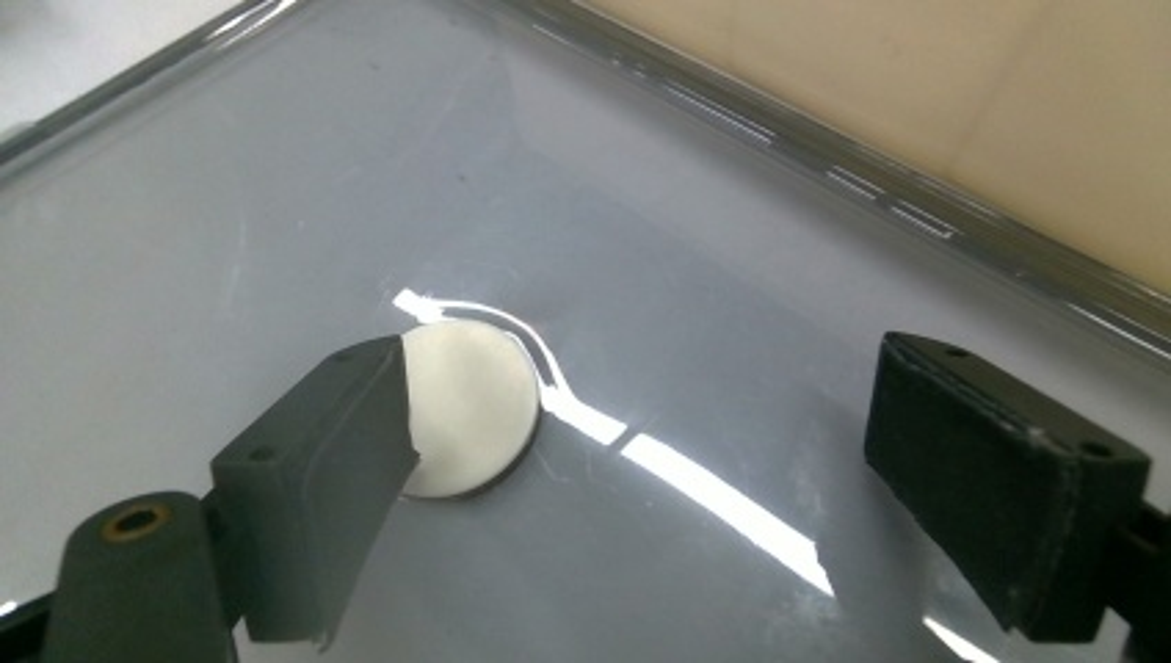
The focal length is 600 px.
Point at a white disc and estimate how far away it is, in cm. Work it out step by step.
Position in the image: (470, 407)
Endpoints: (470, 321), (473, 489)
Size in the image = √((473 − 470)² + (489 − 321)²) = 168 px
Actual size ≈ 3.3 cm
Distance from the camera = focal length × actual size / size in the image = 600 × 3.3 / 168 = 11.8 cm
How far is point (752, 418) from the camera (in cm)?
11.0
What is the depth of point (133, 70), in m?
0.178
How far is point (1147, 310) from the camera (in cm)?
11.2
